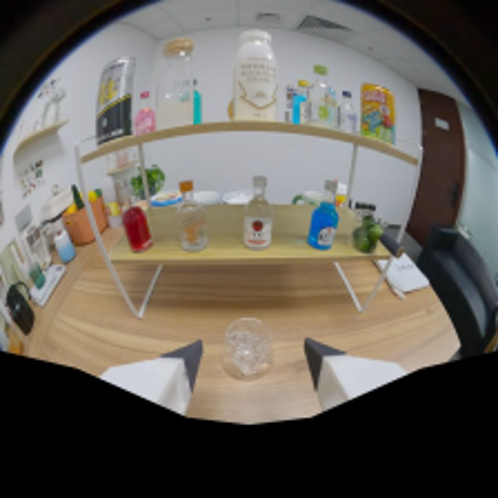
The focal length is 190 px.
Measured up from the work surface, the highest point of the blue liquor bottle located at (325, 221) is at 0.25 meters.
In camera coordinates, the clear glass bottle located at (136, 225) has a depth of 0.24 meters.
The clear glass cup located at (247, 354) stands 0.08 meters high.
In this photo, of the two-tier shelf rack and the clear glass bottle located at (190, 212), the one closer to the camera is the clear glass bottle.
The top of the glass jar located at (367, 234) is 0.21 meters above the work surface.
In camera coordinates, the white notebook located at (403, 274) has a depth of 0.43 meters.
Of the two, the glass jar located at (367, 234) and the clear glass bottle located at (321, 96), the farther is the glass jar.
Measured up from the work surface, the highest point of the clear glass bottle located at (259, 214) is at 0.25 meters.
